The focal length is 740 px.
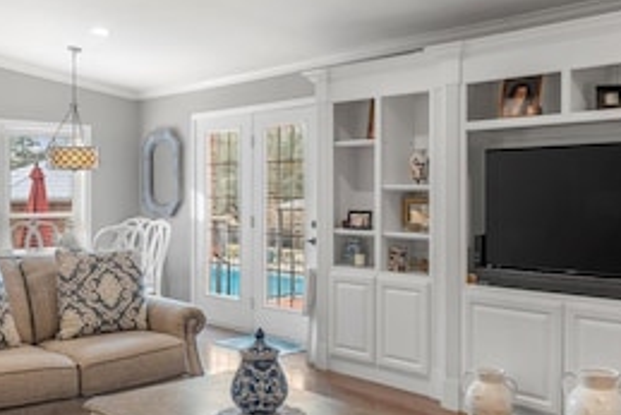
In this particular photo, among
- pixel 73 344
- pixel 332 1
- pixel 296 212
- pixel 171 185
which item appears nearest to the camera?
pixel 73 344

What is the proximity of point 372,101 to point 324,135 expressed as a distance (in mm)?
417

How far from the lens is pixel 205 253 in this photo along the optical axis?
731 centimetres

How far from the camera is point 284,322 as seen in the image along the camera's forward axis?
21.2ft

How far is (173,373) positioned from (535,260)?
2085 mm

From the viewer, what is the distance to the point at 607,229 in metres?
3.78

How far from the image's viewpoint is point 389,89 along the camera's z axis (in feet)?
15.9

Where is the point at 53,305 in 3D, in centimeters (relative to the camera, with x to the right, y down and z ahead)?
(-141, 54, 410)

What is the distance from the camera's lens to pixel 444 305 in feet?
14.7

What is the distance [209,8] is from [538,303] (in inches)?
115

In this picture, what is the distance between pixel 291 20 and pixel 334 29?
321 millimetres

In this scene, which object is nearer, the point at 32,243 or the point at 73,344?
the point at 73,344

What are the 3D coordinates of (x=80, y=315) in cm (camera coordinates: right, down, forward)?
(-124, 59, 403)

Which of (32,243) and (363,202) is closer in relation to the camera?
(363,202)

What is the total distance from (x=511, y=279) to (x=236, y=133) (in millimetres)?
3491

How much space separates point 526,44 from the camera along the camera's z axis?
4.07 m

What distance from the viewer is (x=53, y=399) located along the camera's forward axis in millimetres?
3495

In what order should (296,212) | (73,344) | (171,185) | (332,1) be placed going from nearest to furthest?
(73,344)
(332,1)
(296,212)
(171,185)

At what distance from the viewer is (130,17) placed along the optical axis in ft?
18.2

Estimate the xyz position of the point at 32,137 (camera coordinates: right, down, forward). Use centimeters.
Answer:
(-276, -69, 742)

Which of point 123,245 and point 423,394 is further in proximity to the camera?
point 123,245

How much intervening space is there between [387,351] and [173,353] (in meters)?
1.57

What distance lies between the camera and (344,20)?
196 inches
